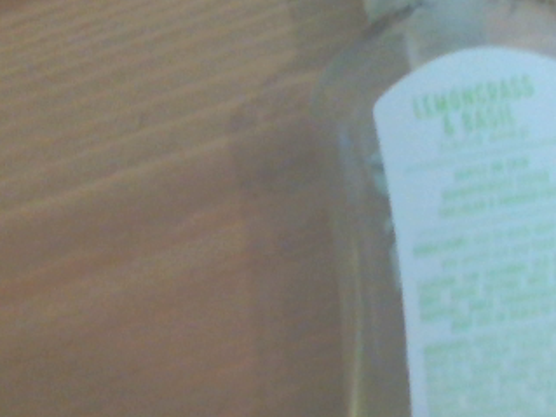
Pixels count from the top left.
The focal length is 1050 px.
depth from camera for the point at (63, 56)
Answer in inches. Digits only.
8.7
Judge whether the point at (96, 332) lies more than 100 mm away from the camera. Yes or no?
yes
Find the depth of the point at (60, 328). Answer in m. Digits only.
0.211
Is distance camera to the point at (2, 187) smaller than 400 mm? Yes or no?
yes
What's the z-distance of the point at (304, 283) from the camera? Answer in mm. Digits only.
207
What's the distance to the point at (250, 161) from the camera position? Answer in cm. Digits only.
21.3
